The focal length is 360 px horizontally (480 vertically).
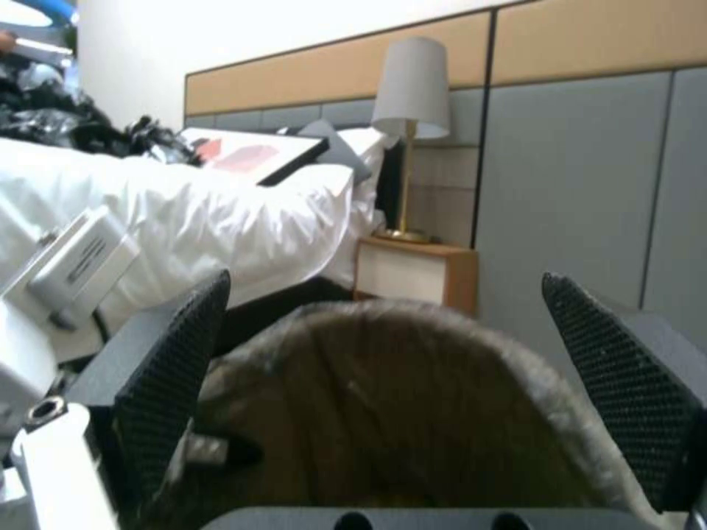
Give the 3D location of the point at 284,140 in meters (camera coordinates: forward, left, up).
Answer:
(1.315, 0.247, 0.340)

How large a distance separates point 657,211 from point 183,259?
1272mm

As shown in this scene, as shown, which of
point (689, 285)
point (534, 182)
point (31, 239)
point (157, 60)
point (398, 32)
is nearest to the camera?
point (31, 239)

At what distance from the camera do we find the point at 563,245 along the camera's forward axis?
1.156m

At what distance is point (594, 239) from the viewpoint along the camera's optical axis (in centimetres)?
110.5

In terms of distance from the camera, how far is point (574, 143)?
1.126m

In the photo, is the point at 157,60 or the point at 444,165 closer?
the point at 444,165

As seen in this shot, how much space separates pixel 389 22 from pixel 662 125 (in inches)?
39.18

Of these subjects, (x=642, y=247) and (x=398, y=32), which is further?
(x=398, y=32)

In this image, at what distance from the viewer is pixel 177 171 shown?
31.99 inches

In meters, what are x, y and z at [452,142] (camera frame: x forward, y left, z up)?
(1.360, -0.382, 0.349)

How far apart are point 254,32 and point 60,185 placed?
1646 mm

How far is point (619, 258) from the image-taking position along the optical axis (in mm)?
1069

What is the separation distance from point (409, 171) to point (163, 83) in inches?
84.29

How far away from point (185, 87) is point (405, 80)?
1.834 metres

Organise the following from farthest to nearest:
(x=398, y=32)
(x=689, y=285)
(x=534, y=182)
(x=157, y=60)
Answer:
(x=157, y=60), (x=398, y=32), (x=534, y=182), (x=689, y=285)

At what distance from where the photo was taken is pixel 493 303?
129.9 centimetres

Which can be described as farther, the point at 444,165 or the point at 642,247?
the point at 444,165

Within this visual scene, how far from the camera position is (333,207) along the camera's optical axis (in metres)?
1.101

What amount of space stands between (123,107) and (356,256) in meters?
2.717

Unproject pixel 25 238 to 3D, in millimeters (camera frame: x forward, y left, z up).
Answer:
(562, 512, 30)

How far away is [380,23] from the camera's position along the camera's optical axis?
1.525 meters

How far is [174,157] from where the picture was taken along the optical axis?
1.308m
